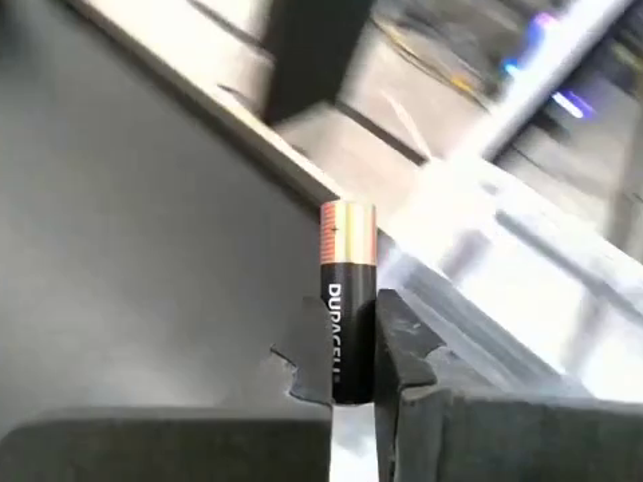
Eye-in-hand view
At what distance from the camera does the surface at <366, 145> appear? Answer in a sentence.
The surface at <366, 145> sits about 1996 millimetres away.
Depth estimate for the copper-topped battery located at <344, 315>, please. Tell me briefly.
Approximately 92 millimetres.
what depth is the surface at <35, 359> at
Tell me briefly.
About 294 millimetres from the camera.
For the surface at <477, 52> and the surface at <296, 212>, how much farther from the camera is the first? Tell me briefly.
Roughly 2459 millimetres farther from the camera.
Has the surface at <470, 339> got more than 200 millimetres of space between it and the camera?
yep
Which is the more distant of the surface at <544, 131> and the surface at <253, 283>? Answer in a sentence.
My answer is the surface at <544, 131>.
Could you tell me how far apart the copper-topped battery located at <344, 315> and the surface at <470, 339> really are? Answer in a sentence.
My estimate is 368 millimetres.
